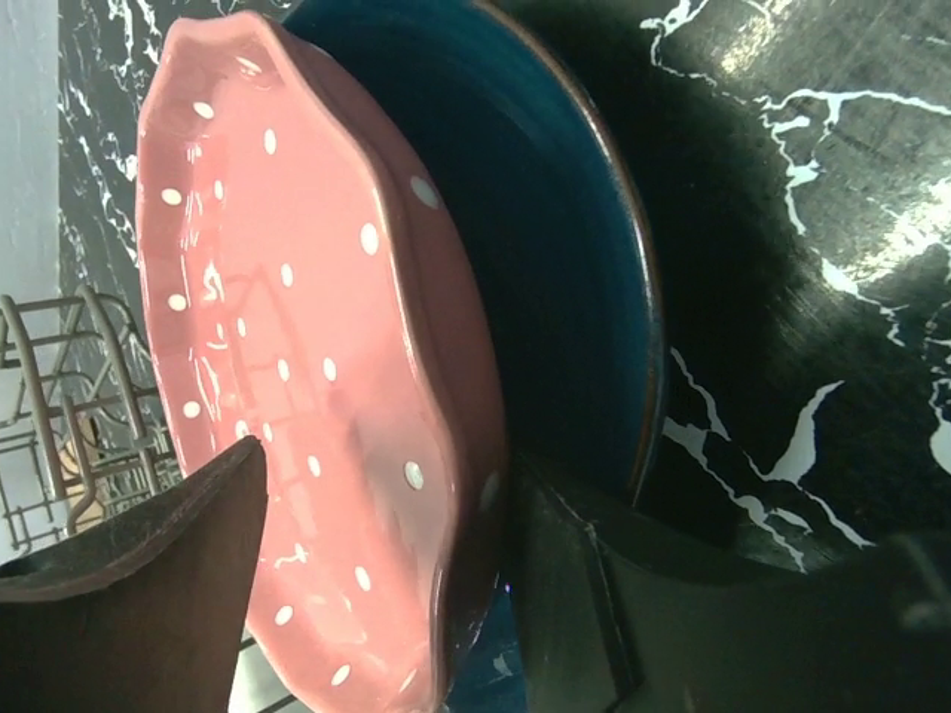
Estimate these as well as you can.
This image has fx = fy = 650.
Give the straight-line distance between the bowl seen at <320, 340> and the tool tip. ~3.0 centimeters
